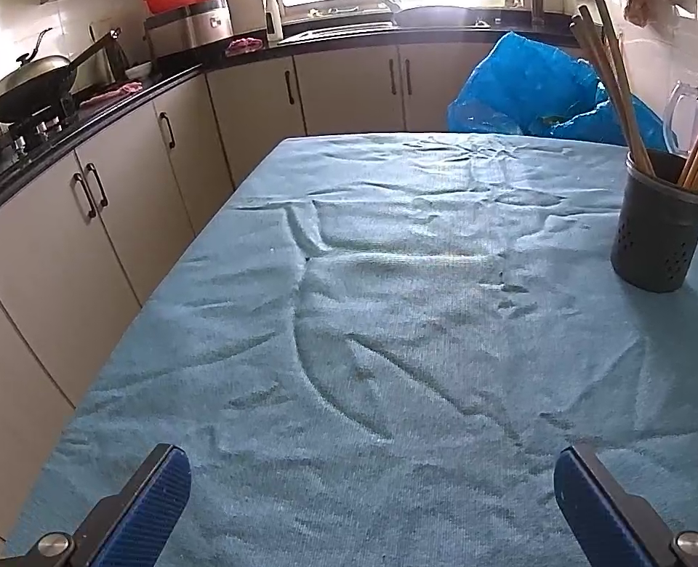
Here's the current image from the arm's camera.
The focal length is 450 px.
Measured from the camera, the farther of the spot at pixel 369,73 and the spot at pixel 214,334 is the spot at pixel 369,73.
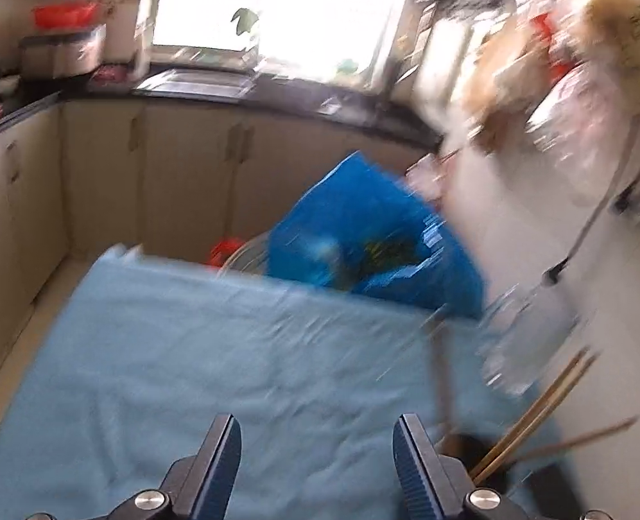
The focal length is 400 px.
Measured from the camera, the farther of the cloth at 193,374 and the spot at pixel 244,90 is the spot at pixel 244,90.
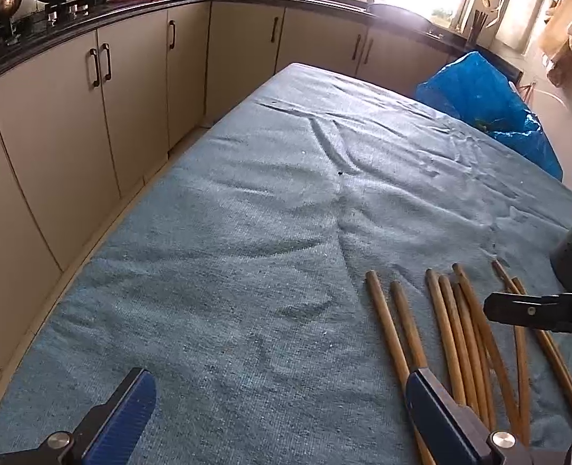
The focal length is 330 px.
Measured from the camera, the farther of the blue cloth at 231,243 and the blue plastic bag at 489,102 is the blue plastic bag.
